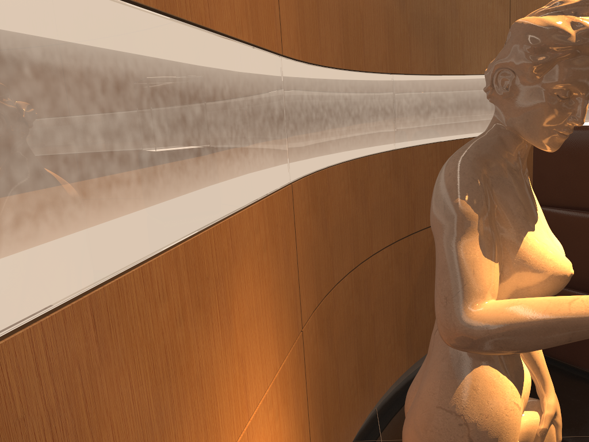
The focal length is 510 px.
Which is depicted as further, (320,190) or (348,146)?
(348,146)

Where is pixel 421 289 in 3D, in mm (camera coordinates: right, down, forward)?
(790, 425, 3177)

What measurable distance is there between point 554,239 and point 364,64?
5.37ft

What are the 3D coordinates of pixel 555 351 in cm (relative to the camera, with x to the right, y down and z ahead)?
(166, 83, 324)

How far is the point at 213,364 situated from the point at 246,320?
0.20 meters

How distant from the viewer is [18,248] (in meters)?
0.57

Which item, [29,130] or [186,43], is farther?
[186,43]

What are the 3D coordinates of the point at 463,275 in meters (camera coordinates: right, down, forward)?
(0.29, 0.09, 0.86)

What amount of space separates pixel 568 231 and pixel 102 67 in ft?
9.85

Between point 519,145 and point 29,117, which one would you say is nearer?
point 29,117

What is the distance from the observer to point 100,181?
2.36 feet

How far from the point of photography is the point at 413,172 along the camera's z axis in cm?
299

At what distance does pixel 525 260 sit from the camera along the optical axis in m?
0.91

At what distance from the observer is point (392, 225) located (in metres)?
2.83

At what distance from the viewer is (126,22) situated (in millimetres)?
788

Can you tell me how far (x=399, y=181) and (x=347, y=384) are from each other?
1153 mm

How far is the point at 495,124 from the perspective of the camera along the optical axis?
1007 millimetres

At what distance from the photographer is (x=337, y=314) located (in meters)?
2.25

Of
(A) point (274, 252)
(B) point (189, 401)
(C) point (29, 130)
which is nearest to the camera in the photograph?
(C) point (29, 130)

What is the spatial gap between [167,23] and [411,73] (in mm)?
2213

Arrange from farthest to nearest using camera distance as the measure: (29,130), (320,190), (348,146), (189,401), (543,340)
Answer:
(348,146) > (320,190) > (189,401) > (543,340) > (29,130)

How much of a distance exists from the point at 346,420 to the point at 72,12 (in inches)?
85.2

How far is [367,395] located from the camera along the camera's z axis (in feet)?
8.71
